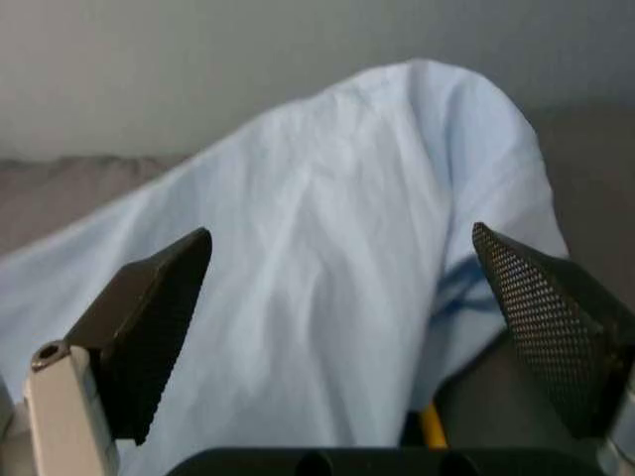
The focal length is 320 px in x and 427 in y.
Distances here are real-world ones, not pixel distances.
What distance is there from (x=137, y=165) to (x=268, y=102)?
318 millimetres

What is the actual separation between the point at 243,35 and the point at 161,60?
170 millimetres

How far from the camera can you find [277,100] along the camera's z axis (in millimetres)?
458

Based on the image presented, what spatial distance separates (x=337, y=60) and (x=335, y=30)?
2.7cm

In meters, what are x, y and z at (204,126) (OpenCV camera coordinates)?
(-0.187, -0.144, 0.546)

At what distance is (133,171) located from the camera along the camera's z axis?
60.0 cm

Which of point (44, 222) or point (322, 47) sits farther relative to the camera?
point (44, 222)

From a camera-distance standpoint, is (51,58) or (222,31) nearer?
(222,31)

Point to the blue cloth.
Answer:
[327, 288]

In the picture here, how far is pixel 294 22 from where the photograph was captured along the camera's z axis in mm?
387

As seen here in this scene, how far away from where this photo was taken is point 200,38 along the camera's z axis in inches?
17.84

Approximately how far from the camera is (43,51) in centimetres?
60.6

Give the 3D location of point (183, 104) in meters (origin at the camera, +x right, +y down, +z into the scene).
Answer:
(-0.221, -0.170, 0.537)

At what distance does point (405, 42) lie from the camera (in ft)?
1.146

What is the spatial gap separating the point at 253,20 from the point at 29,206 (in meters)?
0.531

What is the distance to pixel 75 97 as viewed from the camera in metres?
0.645

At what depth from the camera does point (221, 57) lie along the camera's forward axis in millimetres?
455
